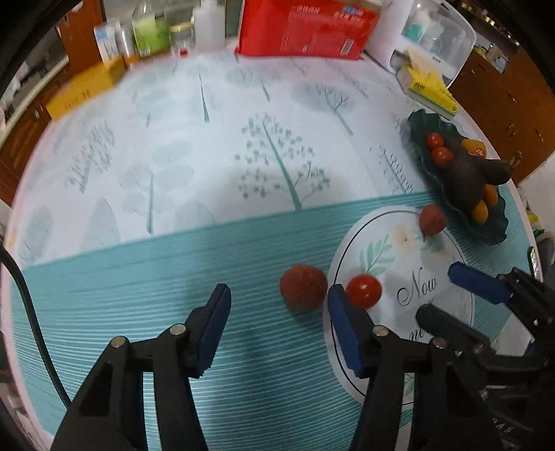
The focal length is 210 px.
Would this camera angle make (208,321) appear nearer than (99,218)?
Yes

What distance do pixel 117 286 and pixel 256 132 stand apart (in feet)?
0.644

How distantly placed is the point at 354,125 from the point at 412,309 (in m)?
0.219

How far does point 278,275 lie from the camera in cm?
15.3

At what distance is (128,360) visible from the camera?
0.055 metres

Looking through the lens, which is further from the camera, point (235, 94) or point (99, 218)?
point (235, 94)

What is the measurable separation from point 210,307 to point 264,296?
0.060 metres

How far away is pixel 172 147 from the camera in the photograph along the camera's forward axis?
0.611ft

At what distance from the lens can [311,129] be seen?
21.4cm

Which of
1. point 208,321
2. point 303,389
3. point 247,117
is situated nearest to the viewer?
point 208,321

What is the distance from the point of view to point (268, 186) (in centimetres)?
17.9

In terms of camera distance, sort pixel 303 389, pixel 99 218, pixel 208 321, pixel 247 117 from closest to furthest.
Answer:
pixel 208 321
pixel 303 389
pixel 99 218
pixel 247 117

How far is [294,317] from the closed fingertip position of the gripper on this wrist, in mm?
30

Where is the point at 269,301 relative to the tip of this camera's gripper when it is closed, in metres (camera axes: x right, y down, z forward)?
(-0.005, 0.012, 0.015)

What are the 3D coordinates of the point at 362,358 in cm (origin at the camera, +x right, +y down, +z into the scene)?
(3.2, 4.5, 6.4)

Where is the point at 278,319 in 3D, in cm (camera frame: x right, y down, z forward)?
(0.1, 5.9, 14.1)

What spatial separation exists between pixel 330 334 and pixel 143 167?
0.224 m

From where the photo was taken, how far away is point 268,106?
0.223 m

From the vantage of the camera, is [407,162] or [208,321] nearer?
[208,321]

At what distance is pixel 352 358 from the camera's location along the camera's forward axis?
0.071m

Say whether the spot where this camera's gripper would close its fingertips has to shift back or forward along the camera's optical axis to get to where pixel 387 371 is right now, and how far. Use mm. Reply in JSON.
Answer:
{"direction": "back", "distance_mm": 78}

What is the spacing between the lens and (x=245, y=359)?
0.128 m

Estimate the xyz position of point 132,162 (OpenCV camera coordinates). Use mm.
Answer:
(-150, -76, 176)

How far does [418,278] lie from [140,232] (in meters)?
0.248

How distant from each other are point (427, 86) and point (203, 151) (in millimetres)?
432

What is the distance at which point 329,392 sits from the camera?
0.404 feet

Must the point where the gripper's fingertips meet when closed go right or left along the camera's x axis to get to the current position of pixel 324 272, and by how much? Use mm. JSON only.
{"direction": "right", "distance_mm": 36}
